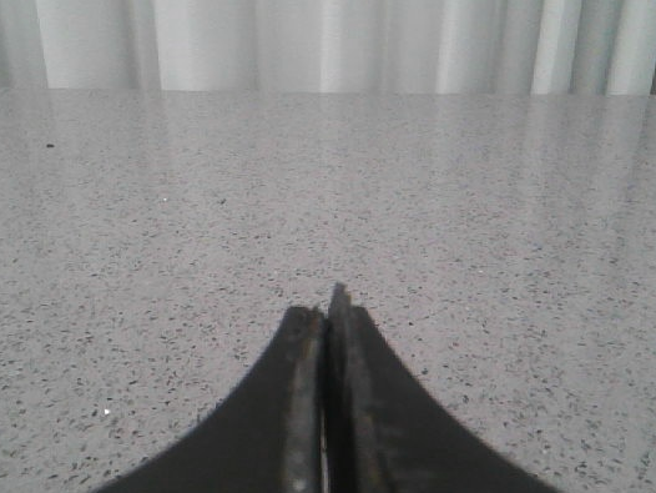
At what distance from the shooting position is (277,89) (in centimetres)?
69.3

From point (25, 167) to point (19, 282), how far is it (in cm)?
18.0

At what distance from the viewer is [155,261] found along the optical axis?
324 mm

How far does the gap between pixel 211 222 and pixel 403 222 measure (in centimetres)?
11.6

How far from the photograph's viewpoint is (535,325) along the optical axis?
10.77 inches

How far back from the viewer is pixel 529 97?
0.661m

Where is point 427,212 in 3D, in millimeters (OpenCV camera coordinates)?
(62, -21, 382)

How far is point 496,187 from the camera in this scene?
1.383 ft

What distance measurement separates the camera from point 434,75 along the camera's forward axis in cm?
68.0

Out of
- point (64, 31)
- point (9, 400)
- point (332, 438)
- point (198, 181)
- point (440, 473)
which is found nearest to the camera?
point (440, 473)

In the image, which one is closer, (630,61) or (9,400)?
(9,400)

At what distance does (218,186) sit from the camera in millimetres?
420

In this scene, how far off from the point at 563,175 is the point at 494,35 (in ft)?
0.945

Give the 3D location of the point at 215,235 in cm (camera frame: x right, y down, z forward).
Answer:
(-6.5, -0.7, 35.1)

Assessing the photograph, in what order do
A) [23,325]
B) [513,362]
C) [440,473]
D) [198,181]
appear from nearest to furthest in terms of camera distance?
[440,473], [513,362], [23,325], [198,181]

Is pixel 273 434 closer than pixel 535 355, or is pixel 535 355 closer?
pixel 273 434

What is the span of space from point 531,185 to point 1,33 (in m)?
0.594

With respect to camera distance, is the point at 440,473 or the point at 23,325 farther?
the point at 23,325

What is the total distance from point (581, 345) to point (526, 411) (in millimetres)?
53

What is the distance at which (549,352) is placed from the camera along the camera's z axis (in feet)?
0.841

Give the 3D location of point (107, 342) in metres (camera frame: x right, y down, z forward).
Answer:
(-0.092, 0.040, 0.261)

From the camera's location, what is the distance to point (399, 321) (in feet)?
0.903

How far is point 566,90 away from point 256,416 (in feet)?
2.280
